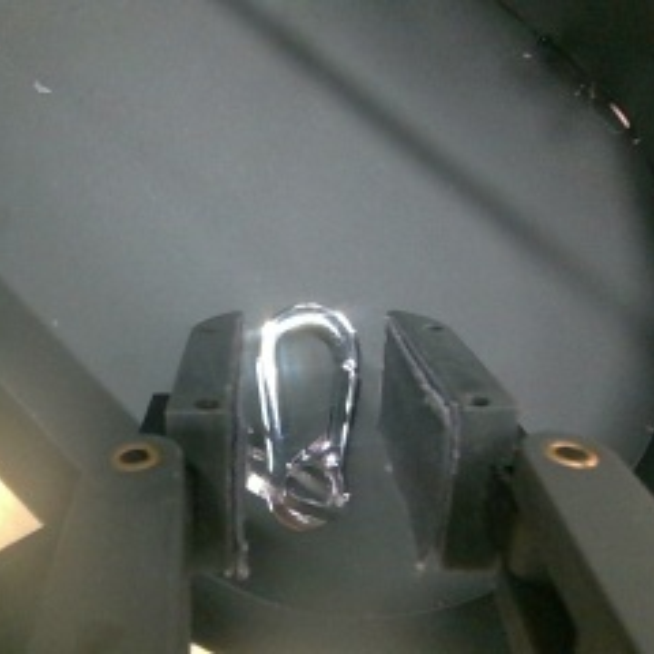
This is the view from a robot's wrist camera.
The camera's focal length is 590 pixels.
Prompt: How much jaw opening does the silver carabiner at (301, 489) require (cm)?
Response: Roughly 1.8 centimetres

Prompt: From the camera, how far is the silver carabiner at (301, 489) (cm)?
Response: Roughly 11.8 centimetres

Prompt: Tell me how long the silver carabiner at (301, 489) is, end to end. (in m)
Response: Roughly 0.049 metres

